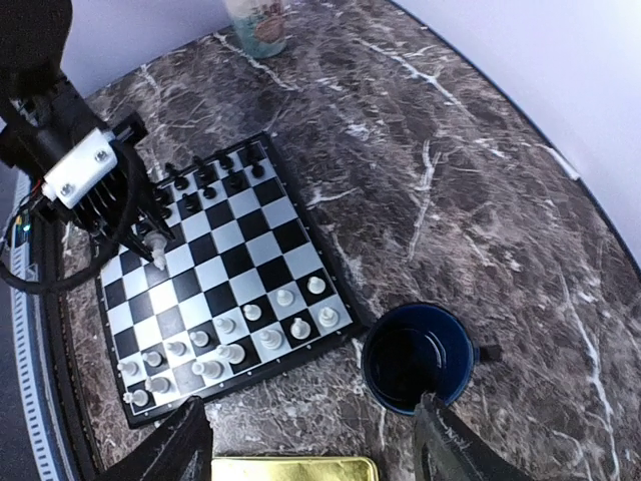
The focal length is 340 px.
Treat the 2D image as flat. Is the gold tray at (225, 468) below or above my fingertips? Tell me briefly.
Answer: In the 2D image, the gold tray at (225, 468) is below the fingertips.
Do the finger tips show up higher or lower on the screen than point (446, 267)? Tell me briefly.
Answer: In the photo, the finger tips appear lower than point (446, 267).
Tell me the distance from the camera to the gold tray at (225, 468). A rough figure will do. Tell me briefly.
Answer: Roughly 11 inches.
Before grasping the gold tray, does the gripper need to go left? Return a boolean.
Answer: true
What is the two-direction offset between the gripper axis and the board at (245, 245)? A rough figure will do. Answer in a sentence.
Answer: It's 3 inches left and 3 inches down.
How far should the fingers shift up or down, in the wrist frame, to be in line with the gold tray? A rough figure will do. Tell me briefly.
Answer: 10 inches down in the wrist view.
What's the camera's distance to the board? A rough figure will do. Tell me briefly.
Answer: Looks like 15 inches.
